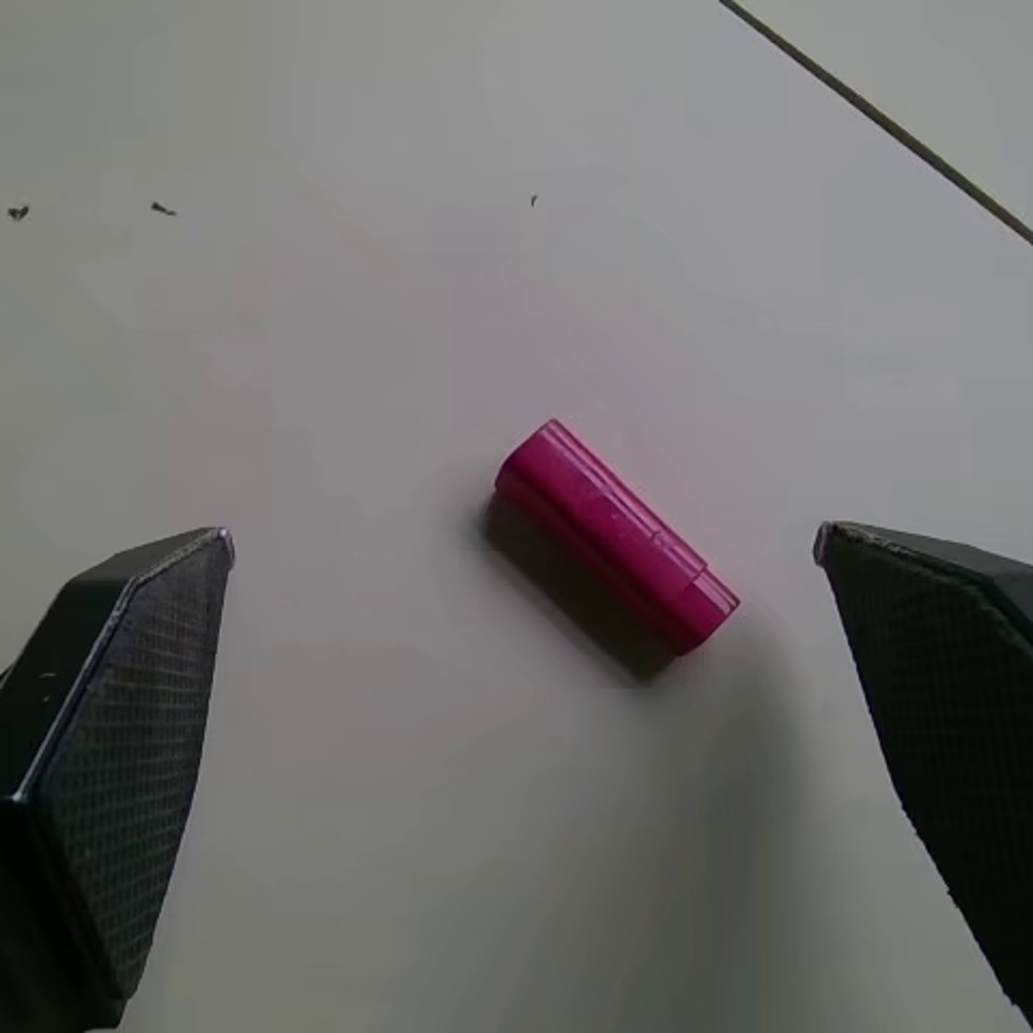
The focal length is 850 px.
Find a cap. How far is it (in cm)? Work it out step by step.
Location: (614, 541)
Edges: (514, 448), (717, 628)
Apparent span = √((717 − 514)² + (628 − 448)²) = 271 px
Actual span ≈ 3.3 cm
Distance from the camera = focal length × actual span ÷ apparent span = 850 × 3.3 ÷ 271 = 10.4 cm
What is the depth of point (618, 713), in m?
0.107
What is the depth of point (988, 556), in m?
0.075
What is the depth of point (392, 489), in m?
0.117
